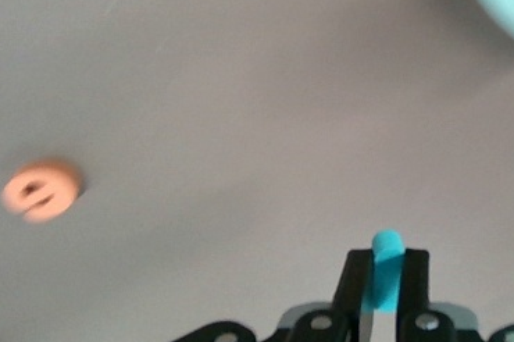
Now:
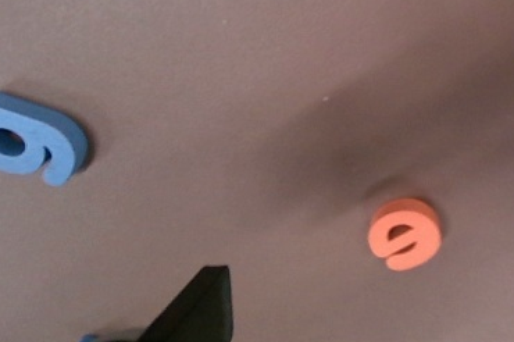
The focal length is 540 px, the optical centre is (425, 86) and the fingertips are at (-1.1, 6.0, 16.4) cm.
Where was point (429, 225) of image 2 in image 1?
[62, 181]
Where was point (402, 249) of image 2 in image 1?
[40, 201]
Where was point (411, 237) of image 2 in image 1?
[47, 190]
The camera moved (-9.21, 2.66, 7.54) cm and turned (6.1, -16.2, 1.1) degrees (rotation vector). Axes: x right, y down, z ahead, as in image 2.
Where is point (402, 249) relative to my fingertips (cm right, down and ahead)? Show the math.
Same point in image 1: (40, 201)
Lens distortion: small
With the camera's turn undone = (40, 201) rotated by (-6.1, 16.2, -1.1) degrees = (232, 248)
Disparity in x = 232 − 402 = -170 px
Pixels from centre = 232 − 425 = -193 px
Depth = (focal length × move right − pixels from centre × move ahead) / disparity = (540 × (-9.21) − (-193) × 7.54) / (-170) = (-4973.4 − (-1455.22)) / (-170) = -3518.18 / (-170) = 20.7 cm
Right of the camera = (x − centre x) × depth / focal length = (402 − 425) × 20.7 / 540 = -0.9 cm
Down from the camera = (y − centre y) × depth / focal length = (249 − 86) × 20.7 / 540 = 6.2 cm
Offset = (right, down, depth) − fingertips = (-0.9, 6.2, 20.7) − (-1.1, 6.0, 16.4) = (0.2, 0.2, 4.3) cm
Would the fingertips close on that exact spot? no
